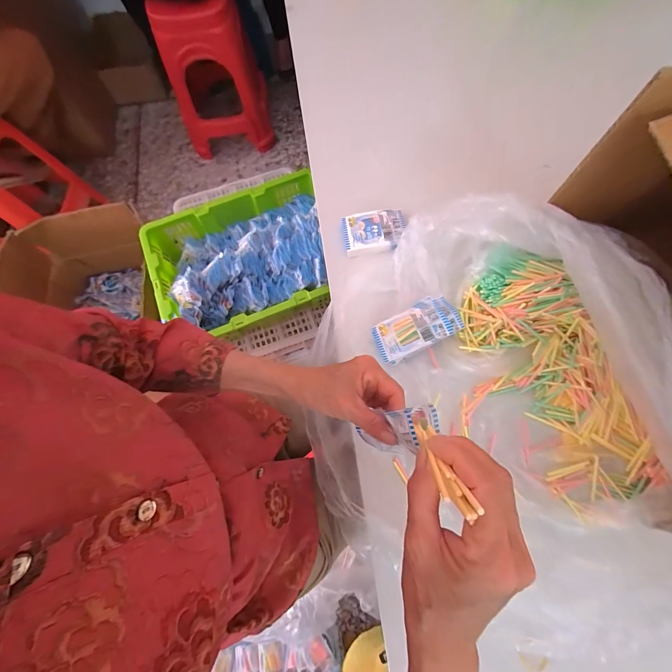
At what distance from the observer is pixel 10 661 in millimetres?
150

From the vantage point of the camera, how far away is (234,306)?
0.723 metres

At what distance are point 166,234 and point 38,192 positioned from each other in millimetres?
982

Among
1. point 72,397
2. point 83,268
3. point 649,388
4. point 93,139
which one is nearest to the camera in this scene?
point 72,397

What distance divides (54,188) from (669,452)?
1.934m

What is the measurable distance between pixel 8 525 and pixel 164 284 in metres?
0.664

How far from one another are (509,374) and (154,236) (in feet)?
2.795

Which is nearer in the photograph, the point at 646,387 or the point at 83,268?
the point at 646,387

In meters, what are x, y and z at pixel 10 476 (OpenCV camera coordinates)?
(-0.191, 0.082, 0.181)

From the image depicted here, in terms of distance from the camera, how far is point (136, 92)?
1.412m

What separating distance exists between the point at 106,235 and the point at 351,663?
4.503ft

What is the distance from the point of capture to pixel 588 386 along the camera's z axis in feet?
1.380

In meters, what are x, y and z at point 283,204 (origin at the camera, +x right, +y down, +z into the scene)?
(-0.148, -0.369, 0.867)

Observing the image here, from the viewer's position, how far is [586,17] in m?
0.715

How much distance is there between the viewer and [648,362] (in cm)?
30.5

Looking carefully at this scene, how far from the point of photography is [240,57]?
1.124 meters

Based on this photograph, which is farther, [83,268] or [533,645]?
[83,268]

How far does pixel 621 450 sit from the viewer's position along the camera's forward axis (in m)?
0.423

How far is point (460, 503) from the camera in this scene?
181mm

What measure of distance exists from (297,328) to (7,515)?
716 mm

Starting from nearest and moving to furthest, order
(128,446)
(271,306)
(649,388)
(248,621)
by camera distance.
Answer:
(128,446) → (649,388) → (248,621) → (271,306)

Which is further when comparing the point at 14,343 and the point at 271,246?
the point at 271,246

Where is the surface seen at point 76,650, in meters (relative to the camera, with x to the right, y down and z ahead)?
(-0.145, 0.176, 0.172)
